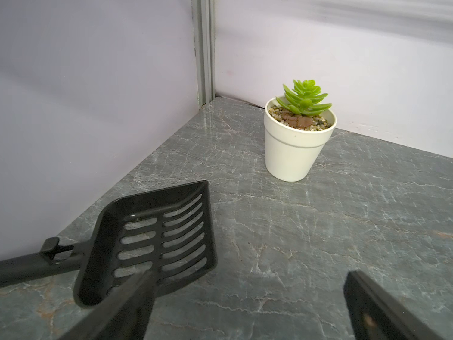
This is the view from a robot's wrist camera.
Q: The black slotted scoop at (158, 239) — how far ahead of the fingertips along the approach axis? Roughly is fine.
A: About 4 in.
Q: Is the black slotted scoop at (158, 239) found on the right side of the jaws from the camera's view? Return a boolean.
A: False
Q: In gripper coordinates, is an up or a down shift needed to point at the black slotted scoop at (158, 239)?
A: Down.
